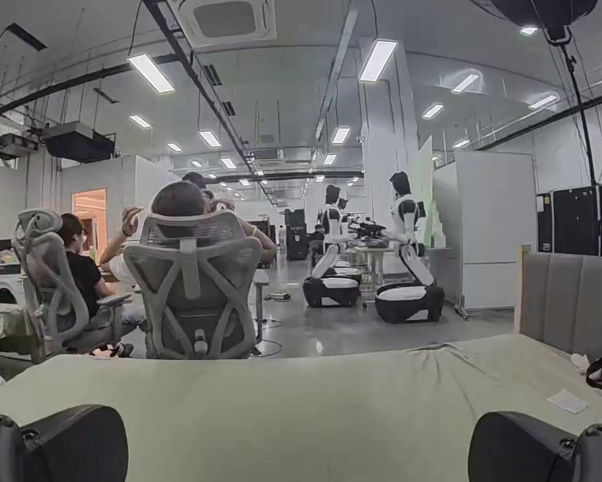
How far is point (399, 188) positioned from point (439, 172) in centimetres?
90.1

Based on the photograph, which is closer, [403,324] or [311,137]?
[403,324]

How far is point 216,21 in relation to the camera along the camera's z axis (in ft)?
8.974

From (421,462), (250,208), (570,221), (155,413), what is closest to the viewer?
(421,462)

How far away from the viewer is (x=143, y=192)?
254.74 inches

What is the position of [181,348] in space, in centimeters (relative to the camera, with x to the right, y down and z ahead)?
(-50.5, 44.6, 120.3)

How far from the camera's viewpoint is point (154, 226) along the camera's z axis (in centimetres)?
102.6

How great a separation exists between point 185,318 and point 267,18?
10.303 feet

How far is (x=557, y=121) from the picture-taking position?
5317 millimetres

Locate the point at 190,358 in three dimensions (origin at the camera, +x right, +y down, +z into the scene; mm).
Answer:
(-461, 483, 1183)

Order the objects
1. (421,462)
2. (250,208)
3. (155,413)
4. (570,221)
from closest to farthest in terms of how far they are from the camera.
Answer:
(421,462)
(155,413)
(570,221)
(250,208)

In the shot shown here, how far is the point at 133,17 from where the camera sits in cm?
405.9

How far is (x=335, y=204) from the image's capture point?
4067 millimetres

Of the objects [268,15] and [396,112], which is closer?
[268,15]

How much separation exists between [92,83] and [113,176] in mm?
2417

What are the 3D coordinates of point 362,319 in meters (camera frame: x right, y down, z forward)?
(0.673, 0.847, 3.274)

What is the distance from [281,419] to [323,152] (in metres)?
7.765

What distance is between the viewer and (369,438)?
581mm

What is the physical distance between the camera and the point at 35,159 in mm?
5485

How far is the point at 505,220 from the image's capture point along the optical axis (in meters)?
2.946

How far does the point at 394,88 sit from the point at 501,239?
429.3 centimetres

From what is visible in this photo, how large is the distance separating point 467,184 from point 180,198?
295.2 cm

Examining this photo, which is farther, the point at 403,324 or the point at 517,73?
the point at 517,73
